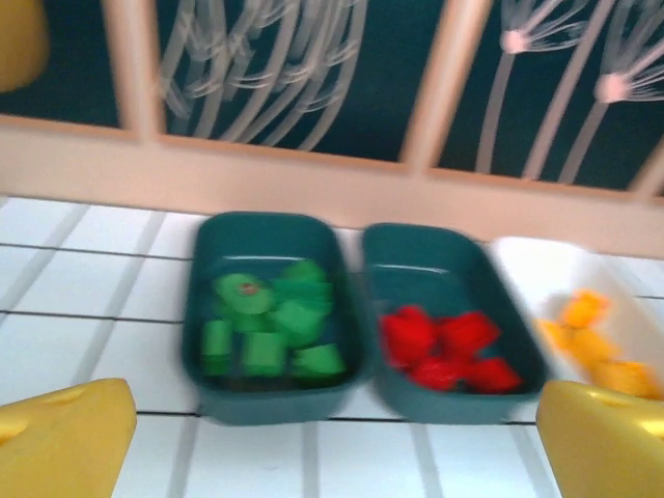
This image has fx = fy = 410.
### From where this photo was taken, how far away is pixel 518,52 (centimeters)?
46.7

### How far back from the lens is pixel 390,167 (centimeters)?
54.8

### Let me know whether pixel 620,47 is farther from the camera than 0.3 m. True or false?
True.

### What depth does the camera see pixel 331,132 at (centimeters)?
51.3

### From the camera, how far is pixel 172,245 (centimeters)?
51.3

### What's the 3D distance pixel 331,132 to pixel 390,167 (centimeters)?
9.4

